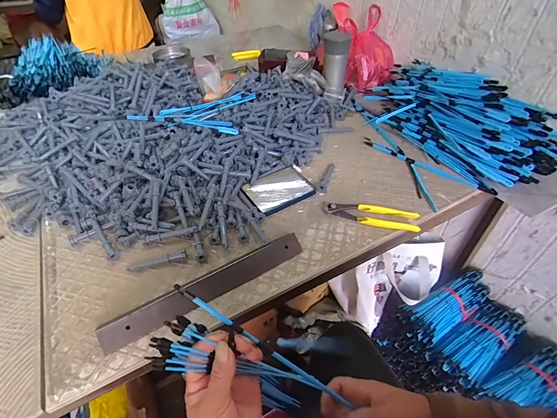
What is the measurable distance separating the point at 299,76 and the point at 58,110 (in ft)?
2.073

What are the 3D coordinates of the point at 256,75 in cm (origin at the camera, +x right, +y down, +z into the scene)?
(-6.2, -38.4, 91.0)

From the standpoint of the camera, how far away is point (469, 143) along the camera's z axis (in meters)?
0.635

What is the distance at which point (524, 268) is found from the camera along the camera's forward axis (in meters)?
0.801

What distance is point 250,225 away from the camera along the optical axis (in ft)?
1.862

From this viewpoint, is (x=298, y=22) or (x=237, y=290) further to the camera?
(x=298, y=22)

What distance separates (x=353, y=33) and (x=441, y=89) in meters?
0.317

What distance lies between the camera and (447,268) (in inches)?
40.02

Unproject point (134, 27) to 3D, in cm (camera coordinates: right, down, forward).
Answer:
(-79.4, -99.8, 174.4)

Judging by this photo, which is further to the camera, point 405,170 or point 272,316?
point 272,316

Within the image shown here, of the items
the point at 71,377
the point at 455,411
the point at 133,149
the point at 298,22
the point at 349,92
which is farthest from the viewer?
the point at 298,22

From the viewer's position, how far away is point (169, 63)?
1.042m

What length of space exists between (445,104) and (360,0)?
540 mm

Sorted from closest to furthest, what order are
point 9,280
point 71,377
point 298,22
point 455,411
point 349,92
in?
point 455,411, point 71,377, point 9,280, point 349,92, point 298,22

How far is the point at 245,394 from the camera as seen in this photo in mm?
328

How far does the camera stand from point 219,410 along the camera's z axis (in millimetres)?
289

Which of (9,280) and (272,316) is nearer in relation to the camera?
(9,280)

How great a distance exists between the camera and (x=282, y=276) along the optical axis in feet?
1.651

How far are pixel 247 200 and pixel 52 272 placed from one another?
346mm

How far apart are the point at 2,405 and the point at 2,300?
0.166m

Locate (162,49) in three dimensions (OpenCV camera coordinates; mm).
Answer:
(-427, -590, 1169)

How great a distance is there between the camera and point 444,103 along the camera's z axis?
2.287 ft

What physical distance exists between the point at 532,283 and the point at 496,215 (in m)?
0.186
